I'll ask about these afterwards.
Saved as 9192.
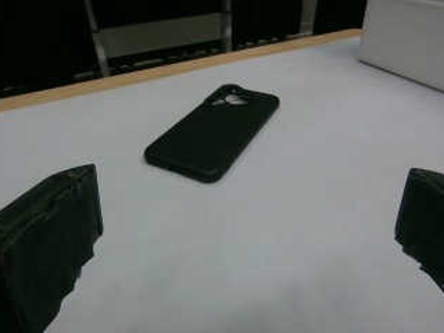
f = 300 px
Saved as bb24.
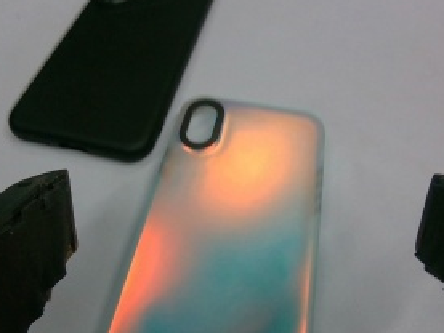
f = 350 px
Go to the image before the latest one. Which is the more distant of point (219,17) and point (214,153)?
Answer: Point (219,17).
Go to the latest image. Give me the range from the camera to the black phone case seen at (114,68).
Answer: 19.3cm.
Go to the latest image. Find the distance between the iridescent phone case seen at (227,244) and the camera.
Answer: 15.0cm.
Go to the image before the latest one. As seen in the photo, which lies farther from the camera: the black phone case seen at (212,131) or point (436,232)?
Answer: The black phone case seen at (212,131).
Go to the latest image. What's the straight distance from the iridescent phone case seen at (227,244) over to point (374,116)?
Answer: 11.1cm.
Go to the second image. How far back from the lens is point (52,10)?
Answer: 23.2cm.
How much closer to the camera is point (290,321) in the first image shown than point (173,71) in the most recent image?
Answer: 3.3cm.
